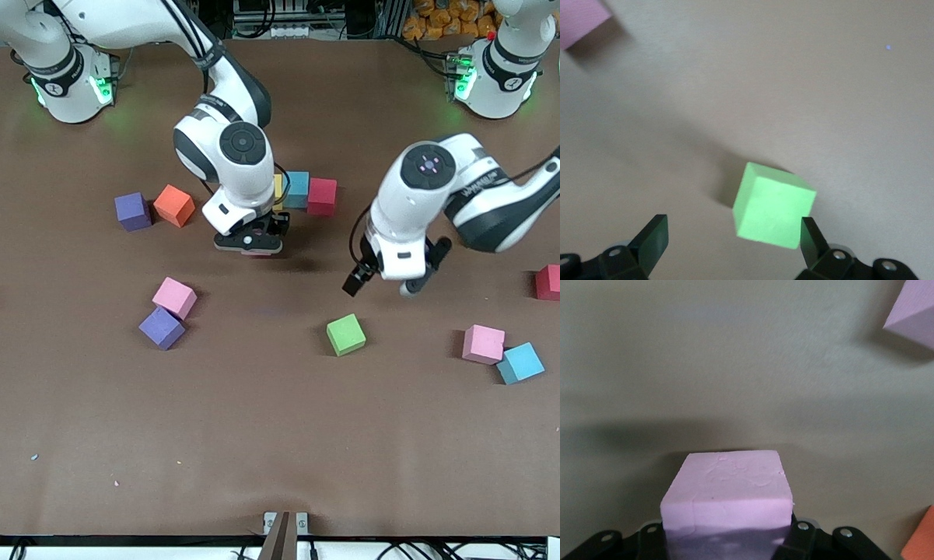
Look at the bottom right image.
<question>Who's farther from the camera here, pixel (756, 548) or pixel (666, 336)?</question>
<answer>Pixel (666, 336)</answer>
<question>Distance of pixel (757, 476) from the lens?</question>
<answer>12.6 cm</answer>
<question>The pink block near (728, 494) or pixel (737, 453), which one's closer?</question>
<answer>The pink block near (728, 494)</answer>
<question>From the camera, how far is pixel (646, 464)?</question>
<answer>20.9 cm</answer>
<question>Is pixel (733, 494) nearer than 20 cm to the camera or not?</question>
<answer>Yes</answer>
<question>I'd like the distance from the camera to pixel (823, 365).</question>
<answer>19.7 cm</answer>
